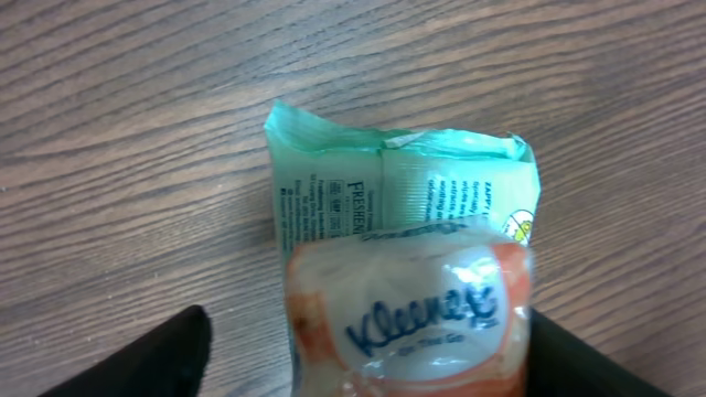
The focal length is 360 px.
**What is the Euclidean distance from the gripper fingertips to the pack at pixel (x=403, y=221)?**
around 3.1 cm

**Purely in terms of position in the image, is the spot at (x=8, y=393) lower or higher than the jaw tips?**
lower

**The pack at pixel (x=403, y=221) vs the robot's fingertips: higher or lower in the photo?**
higher

